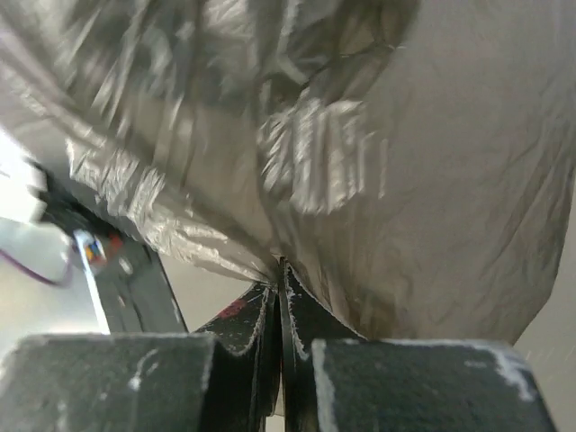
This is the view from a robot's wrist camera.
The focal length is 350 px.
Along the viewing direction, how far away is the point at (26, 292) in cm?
~60.0 cm

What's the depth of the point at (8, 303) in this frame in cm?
~60.6 cm

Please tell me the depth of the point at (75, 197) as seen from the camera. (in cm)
~46.2 cm

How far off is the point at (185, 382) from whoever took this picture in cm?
~3.1 cm

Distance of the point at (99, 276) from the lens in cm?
~55.4 cm

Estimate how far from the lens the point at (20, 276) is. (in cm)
~61.6 cm

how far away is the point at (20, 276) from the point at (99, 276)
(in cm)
~18.6 cm

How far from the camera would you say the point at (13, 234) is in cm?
~65.5 cm

